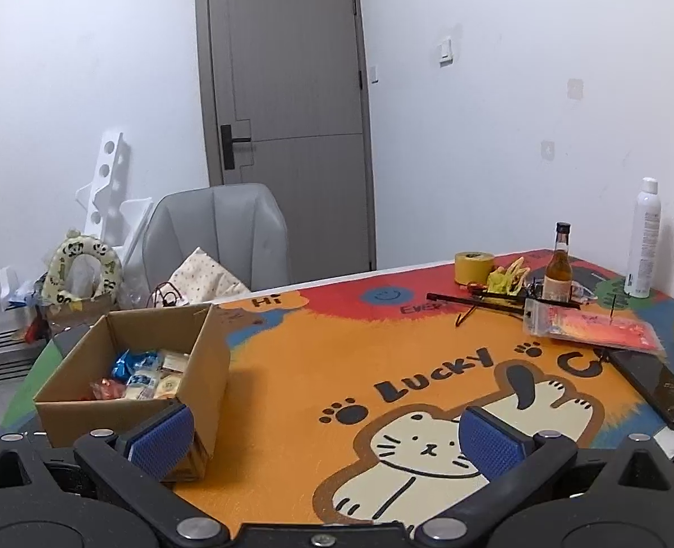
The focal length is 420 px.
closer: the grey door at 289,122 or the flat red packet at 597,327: The flat red packet
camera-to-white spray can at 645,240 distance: 25.6 in
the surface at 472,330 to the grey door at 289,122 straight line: 71.4 in
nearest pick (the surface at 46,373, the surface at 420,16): The surface at 46,373
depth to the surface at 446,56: 54.9 in
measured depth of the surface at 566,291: 25.7 in
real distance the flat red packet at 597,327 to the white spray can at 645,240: 10.7 in
